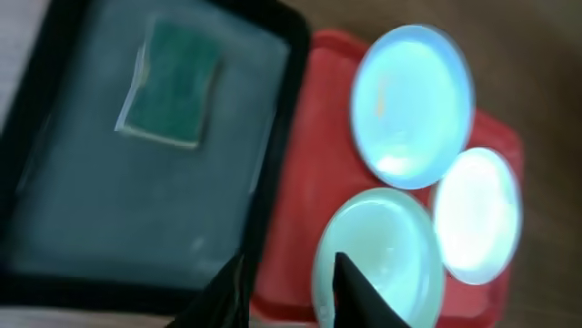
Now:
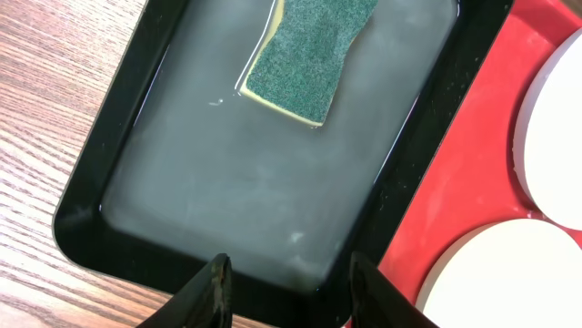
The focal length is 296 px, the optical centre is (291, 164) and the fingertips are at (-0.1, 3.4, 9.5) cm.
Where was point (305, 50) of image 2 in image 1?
[169, 92]
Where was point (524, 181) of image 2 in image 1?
[364, 152]
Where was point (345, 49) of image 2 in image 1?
[202, 88]
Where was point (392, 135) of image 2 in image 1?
[257, 146]
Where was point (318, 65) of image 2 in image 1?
[183, 101]
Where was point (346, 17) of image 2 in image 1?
[196, 66]
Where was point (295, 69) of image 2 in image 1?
[164, 106]
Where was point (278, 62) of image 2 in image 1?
[149, 103]
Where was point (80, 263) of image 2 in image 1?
out of view
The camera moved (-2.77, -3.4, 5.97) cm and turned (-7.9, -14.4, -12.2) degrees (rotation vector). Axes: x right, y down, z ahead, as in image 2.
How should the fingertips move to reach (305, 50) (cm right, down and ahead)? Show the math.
Match in image 1: (169, 92)
Lens distortion: small
With the camera's turn undone = (169, 92) rotated by (7.9, 14.4, 12.2) degrees = (267, 37)
Parallax in x = 267 - 305 = -38 px
Pixels from centre = 267 - 291 = -24 px
Depth = (focal length * move right - pixels from centre * move ahead) / parallax = (296 * (-2.77) - (-24) * 5.97) / (-38) = (-819.92 - (-143.28)) / (-38) = -676.64 / (-38) = 17.8 cm
Right of the camera = (x - centre x) * depth / focal length = (305 - 291) * 17.8 / 296 = 0.8 cm
Down from the camera = (y - centre y) * depth / focal length = (50 - 164) * 17.8 / 296 = -6.9 cm
From the fingertips = (right, down, depth) - fingertips = (0.8, -6.9, 17.8) - (-0.1, 3.4, 9.5) = (0.9, -10.3, 8.3) cm
Between the fingers? no
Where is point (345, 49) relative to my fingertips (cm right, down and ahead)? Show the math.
Match in image 1: (202, 88)
Lens distortion: small
With the camera's turn undone = (202, 88) rotated by (7.9, 14.4, 12.2) degrees = (299, 37)
Parallax in x = 299 - 345 = -46 px
Pixels from centre = 299 - 291 = 8 px
Depth = (focal length * move right - pixels from centre * move ahead) / parallax = (296 * (-2.77) - 8 * 5.97) / (-46) = (-819.92 - 47.76) / (-46) = -867.68 / (-46) = 18.9 cm
Right of the camera = (x - centre x) * depth / focal length = (345 - 291) * 18.9 / 296 = 3.4 cm
Down from the camera = (y - centre y) * depth / focal length = (49 - 164) * 18.9 / 296 = -7.3 cm
From the fingertips = (right, down, depth) - fingertips = (3.4, -7.3, 18.9) - (-0.1, 3.4, 9.5) = (3.5, -10.7, 9.4) cm
Between the fingers? no
